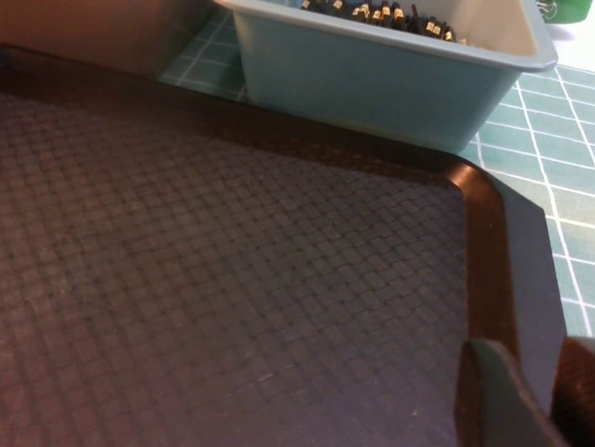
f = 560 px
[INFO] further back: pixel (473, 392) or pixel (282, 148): pixel (282, 148)
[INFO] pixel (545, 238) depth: 31.1 cm
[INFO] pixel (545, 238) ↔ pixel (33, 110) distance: 33.9 cm
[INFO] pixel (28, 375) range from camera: 24.3 cm
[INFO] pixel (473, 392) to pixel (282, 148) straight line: 32.4 cm
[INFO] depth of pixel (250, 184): 36.3 cm
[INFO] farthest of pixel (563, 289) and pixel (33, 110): pixel (33, 110)
